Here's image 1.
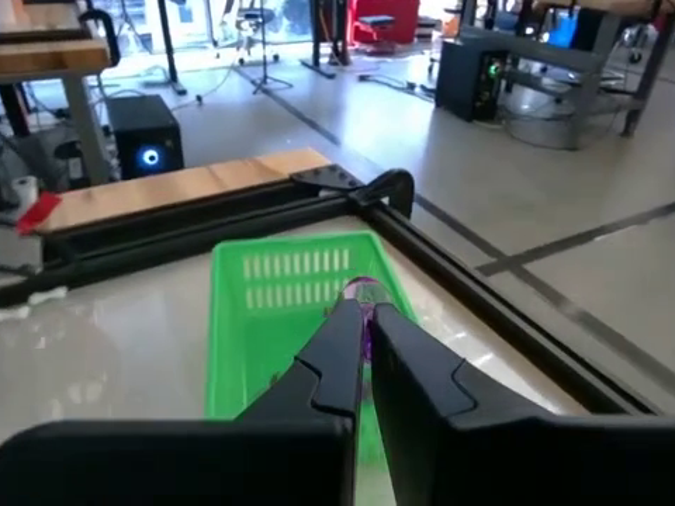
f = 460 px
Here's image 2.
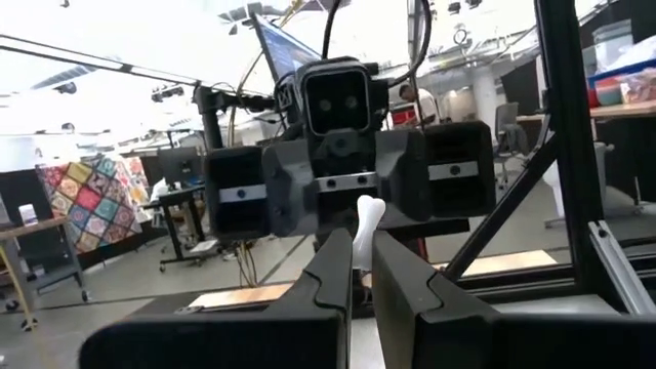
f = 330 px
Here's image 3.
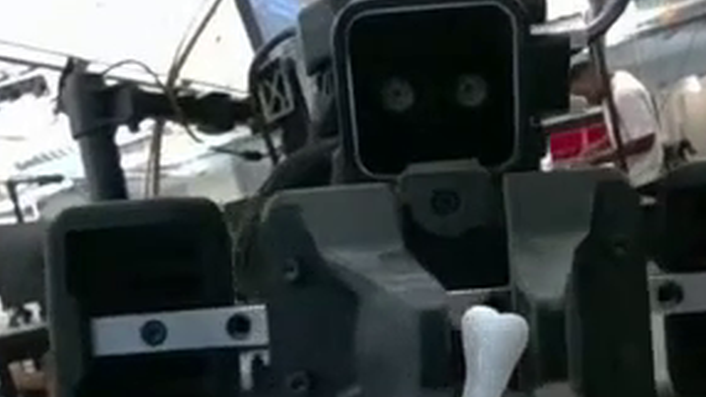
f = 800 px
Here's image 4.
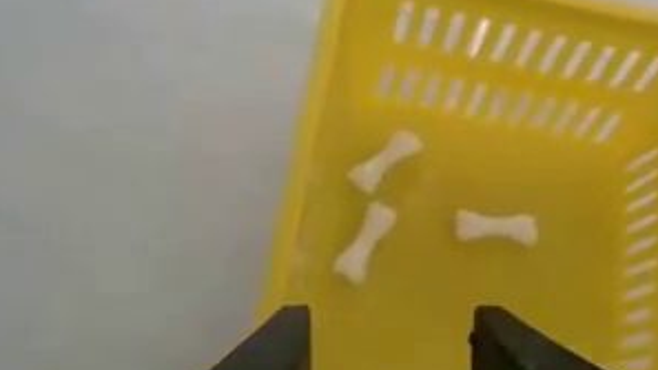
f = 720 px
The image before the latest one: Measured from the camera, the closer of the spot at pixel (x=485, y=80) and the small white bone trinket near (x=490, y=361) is the small white bone trinket near (x=490, y=361).
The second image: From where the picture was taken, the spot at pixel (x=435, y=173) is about 0.2 meters away.
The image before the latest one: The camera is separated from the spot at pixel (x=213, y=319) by 0.2 meters.
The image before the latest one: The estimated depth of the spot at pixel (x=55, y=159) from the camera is 5.1 meters.
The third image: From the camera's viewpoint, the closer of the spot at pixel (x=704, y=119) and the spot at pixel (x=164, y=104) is the spot at pixel (x=164, y=104).
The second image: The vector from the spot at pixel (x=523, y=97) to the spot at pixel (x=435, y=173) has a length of 4.4 meters.
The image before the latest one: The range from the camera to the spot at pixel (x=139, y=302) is 0.2 meters.
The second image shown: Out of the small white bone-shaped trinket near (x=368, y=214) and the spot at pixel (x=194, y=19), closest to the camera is the small white bone-shaped trinket near (x=368, y=214).
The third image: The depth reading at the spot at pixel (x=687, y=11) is 4.6 meters.
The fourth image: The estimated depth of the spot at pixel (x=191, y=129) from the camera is 0.2 meters.
